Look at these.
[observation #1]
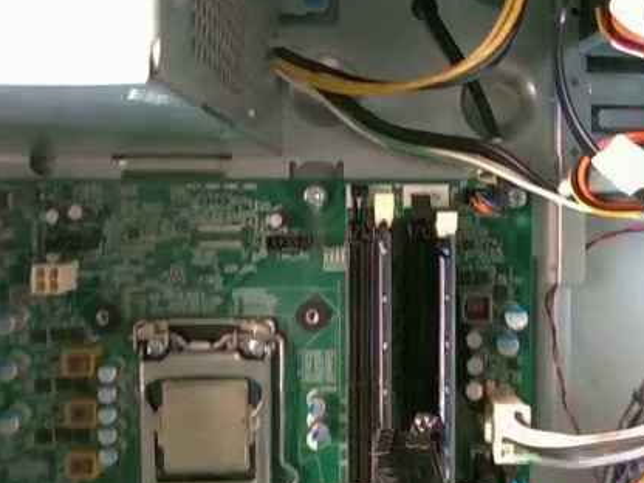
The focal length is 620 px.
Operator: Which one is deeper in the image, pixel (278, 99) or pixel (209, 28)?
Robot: pixel (278, 99)
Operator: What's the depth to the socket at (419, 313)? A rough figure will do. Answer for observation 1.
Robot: ~211 mm
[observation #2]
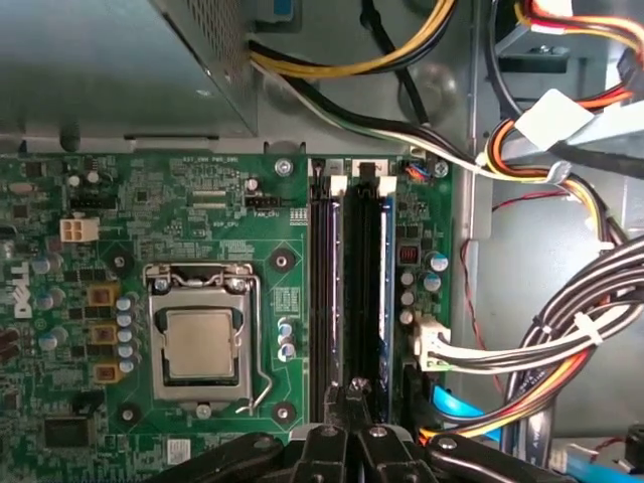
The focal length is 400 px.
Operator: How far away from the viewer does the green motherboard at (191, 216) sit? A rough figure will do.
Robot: ~185 mm
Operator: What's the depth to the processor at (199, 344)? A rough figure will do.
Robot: ~185 mm
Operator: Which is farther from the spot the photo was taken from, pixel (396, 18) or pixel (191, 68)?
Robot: pixel (396, 18)
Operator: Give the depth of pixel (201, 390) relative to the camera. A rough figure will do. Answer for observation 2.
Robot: ~188 mm
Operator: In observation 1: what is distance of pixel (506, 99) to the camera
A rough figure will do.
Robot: ~229 mm
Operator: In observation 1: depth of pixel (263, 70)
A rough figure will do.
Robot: ~181 mm
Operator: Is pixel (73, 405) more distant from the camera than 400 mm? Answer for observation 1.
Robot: no
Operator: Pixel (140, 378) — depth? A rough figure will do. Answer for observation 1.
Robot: ~225 mm
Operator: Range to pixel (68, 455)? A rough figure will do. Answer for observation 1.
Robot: ~229 mm
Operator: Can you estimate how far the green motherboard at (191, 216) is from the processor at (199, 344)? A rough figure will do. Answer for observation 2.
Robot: ~60 mm
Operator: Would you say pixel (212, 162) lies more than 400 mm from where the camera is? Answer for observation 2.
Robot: no
